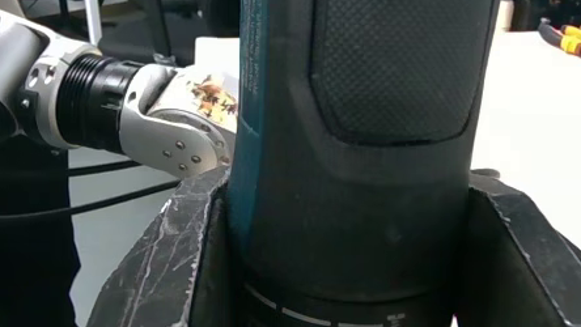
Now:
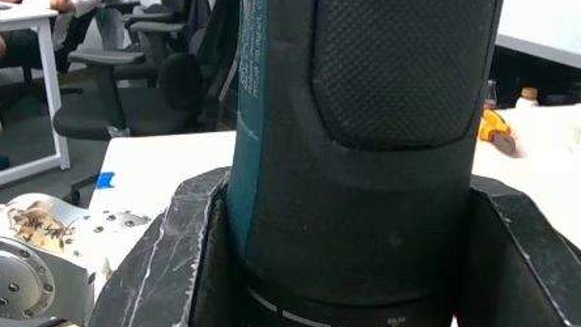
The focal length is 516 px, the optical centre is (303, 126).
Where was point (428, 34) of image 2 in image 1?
on the gripper
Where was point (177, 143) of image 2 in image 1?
hidden
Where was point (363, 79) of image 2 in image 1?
moved
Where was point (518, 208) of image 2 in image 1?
on the gripper
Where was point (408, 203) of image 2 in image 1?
on the gripper
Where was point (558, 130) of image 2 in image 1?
out of view
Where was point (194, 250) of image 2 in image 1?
on the gripper
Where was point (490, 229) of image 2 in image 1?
on the gripper
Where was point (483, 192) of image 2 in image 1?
on the gripper
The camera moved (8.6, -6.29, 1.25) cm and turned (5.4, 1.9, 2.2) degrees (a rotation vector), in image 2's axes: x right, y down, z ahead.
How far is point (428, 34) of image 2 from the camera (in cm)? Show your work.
Match in image 1: it moves with the camera, so can't triangulate
Estimated depth ≈ 6.2 cm
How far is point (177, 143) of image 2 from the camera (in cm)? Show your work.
Match in image 1: hidden, so can't triangulate
Estimated depth ≈ 67.8 cm
